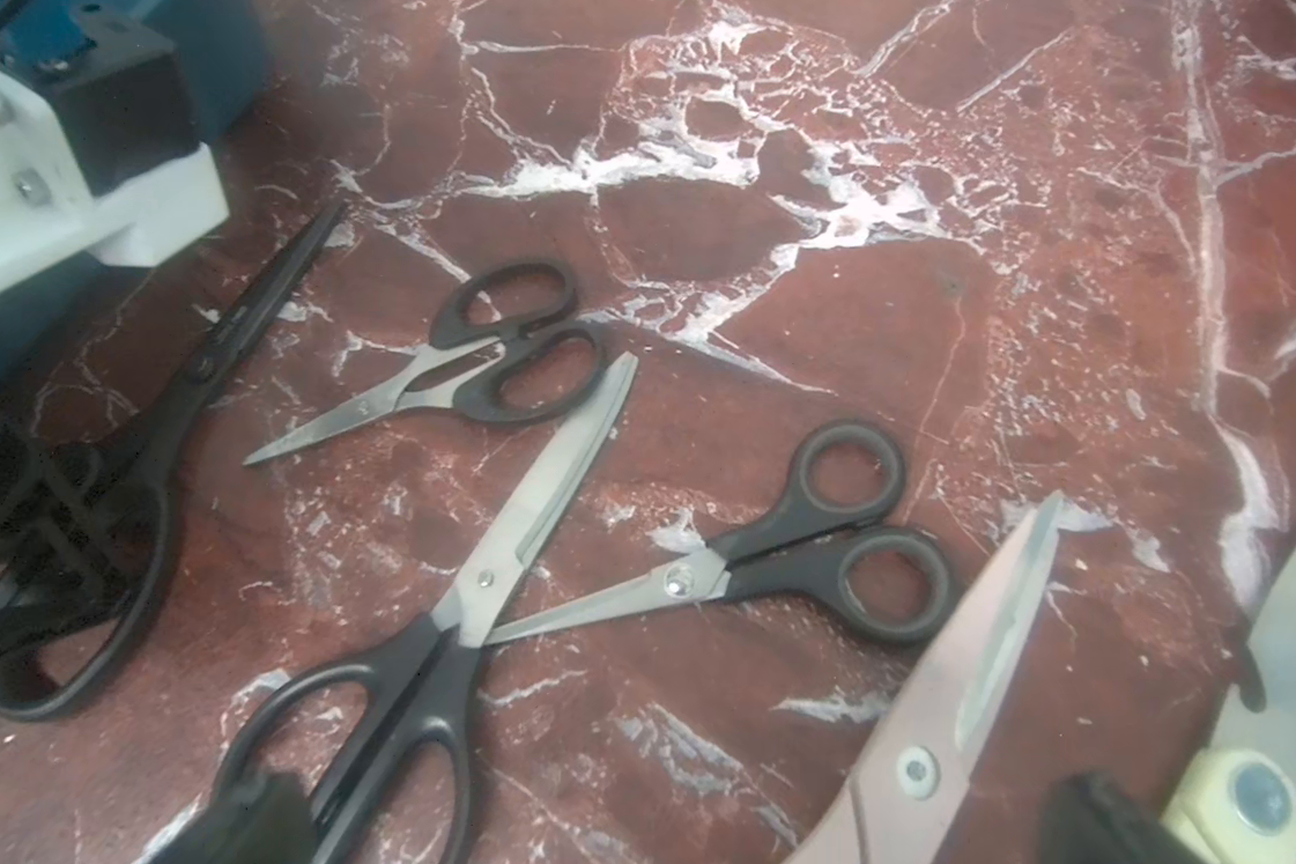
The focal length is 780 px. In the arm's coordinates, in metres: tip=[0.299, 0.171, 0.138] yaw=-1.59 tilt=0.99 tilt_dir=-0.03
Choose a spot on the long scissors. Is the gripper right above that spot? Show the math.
Long scissors: pixel (799, 552)
Going straight down, the gripper lands at: (661, 834)
Offset right in the picture ≈ 0.040 m
Offset up in the picture ≈ 0.067 m
Picture right, in the arm's axes = (cos(yaw), sin(yaw)) = (cos(-1.59), sin(-1.59)) = (-0.019, -1.000)
Picture up, in the arm's axes = (-sin(yaw), cos(yaw)) = (1.000, -0.019)
Move = offset right × picture right + offset up × picture up = 0.040 × (-0.019, -1.000) + 0.067 × (1.000, -0.019) = (0.066, -0.041) m
Goal = tip + move = (0.299, 0.171) + (0.066, -0.041) = (0.365, 0.130) m
Distance to move = √(0.066² + (-0.041)²) = 0.078 m
Lined up (within 0.02 m)? 0.078 ≥ 0.02, so no
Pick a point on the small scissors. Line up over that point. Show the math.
Small scissors: pixel (530, 334)
Going straight down, the gripper lands at: (661, 834)
Offset right in the picture ≈ -0.047 m
Offset up in the picture ≈ 0.138 m
Picture right, in the arm's axes = (cos(yaw), sin(yaw)) = (cos(-1.59), sin(-1.59)) = (-0.019, -1.000)
Picture up, in the arm's axes = (-sin(yaw), cos(yaw)) = (1.000, -0.019)
Move = offset right × picture right + offset up × picture up = -0.047 × (-0.019, -1.000) + 0.138 × (1.000, -0.019) = (0.139, 0.044) m
Goal = tip + move = (0.299, 0.171) + (0.139, 0.044) = (0.438, 0.215) m
Distance to move = √(0.139² + 0.044²) = 0.146 m
Lined up before the move (within 0.02 m)? 0.146 ≥ 0.02, so no
